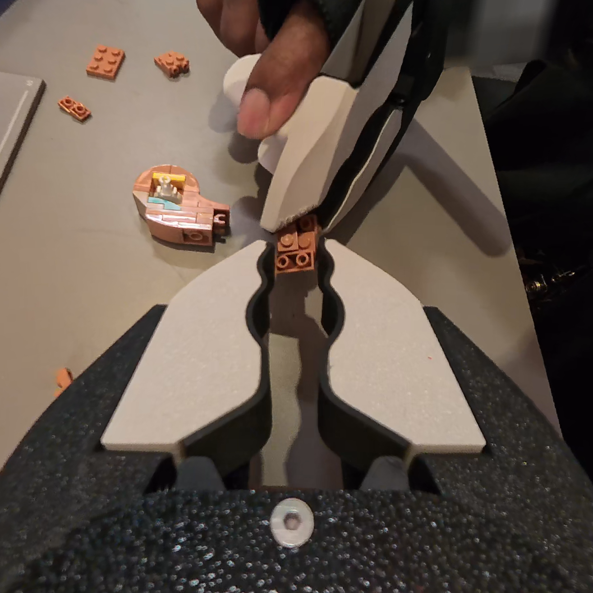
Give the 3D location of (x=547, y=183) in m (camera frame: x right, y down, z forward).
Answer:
(0.161, -0.074, 0.228)

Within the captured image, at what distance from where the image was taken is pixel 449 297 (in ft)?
0.702

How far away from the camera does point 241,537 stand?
50mm

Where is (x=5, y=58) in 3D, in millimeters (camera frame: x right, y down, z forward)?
(-174, -144, 209)

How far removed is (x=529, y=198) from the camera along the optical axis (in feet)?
0.787

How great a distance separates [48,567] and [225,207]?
159mm

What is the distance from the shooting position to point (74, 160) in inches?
7.72

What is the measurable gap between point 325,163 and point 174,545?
113 mm

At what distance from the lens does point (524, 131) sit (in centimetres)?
24.7

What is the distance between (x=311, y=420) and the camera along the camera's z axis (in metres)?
0.175

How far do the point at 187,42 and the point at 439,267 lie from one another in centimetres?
23.0

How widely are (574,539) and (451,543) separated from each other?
0.064ft

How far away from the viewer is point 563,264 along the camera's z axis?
21.3 cm

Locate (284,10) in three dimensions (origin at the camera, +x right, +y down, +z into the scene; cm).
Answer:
(-0.4, -10.2, 12.2)

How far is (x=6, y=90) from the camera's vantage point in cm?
19.8

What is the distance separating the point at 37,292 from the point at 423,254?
207 millimetres

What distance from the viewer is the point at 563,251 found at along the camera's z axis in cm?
21.3

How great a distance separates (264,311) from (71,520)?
6.2cm
